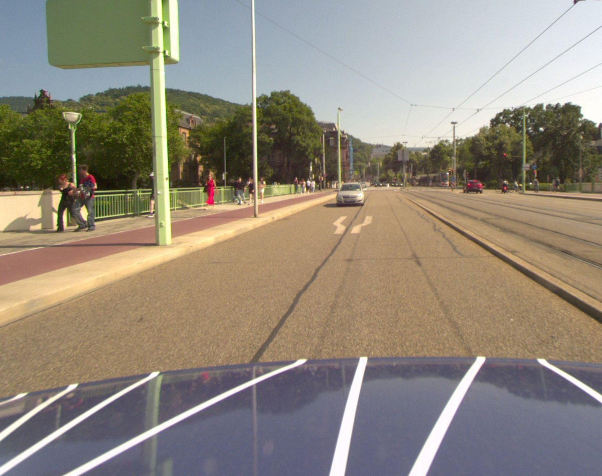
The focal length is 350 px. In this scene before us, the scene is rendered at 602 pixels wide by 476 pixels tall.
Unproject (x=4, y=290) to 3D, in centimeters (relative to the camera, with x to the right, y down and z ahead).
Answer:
(-413, 66, 607)

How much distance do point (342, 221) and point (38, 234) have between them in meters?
9.44

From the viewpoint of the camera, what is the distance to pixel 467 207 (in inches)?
673

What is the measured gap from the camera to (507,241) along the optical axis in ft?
26.0

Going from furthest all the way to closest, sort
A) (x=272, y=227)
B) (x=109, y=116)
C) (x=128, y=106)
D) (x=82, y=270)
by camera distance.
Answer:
(x=128, y=106) → (x=109, y=116) → (x=272, y=227) → (x=82, y=270)

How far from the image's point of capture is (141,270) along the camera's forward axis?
707cm

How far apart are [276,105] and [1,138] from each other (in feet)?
124

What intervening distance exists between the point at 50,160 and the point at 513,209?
2173 inches

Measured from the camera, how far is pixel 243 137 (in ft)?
207

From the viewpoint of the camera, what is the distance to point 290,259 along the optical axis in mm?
7885

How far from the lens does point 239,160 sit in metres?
69.9

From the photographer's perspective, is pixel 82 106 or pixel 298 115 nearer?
pixel 82 106

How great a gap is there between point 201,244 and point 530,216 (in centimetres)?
1204

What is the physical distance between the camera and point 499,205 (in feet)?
57.8

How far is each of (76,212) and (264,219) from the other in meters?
6.03

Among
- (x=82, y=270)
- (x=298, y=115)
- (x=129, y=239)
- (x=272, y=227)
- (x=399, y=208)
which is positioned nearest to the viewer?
(x=82, y=270)

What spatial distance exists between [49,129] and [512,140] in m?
77.0

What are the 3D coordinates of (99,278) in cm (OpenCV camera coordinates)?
(-317, 58, 657)

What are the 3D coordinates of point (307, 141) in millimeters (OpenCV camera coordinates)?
(1716, -18684, 66112)

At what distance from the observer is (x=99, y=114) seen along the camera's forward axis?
51599mm

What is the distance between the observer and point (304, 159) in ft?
247

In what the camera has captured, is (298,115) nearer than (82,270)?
No

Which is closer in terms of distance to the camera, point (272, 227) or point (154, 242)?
point (154, 242)
